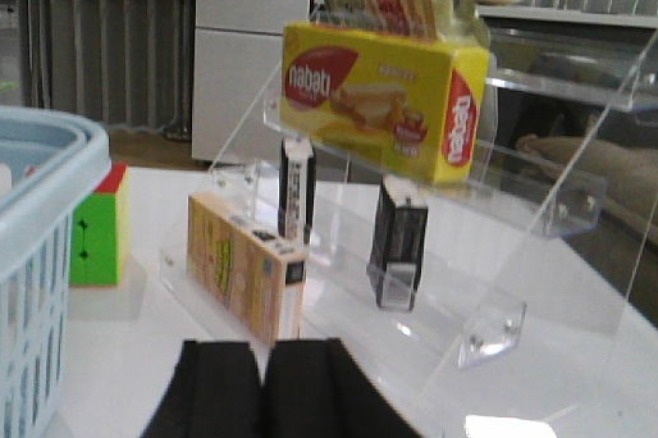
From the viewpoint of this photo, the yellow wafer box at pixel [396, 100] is 46 centimeters away.
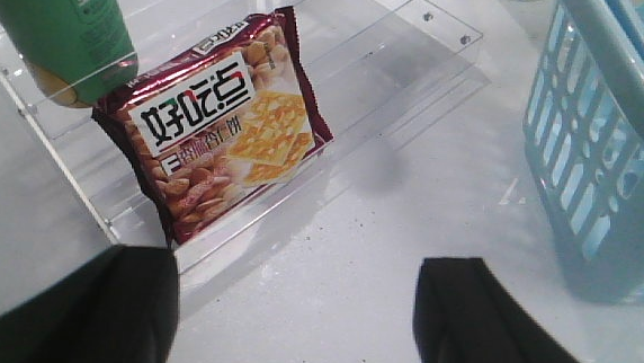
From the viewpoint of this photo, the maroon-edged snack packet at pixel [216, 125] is 36 centimeters away.
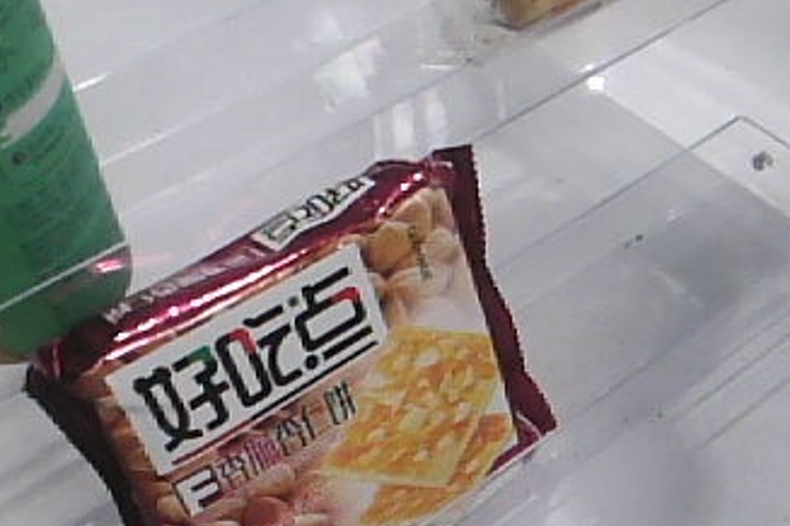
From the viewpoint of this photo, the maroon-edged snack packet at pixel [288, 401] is 35 centimeters away.
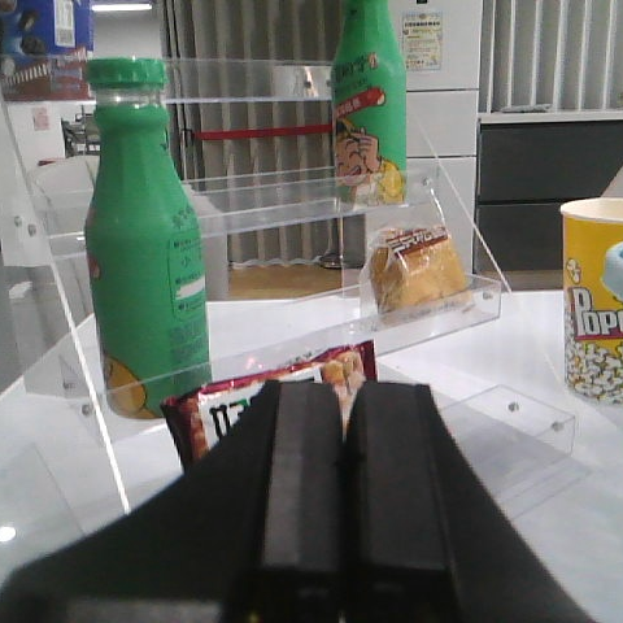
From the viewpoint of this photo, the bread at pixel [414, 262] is 51 centimeters away.
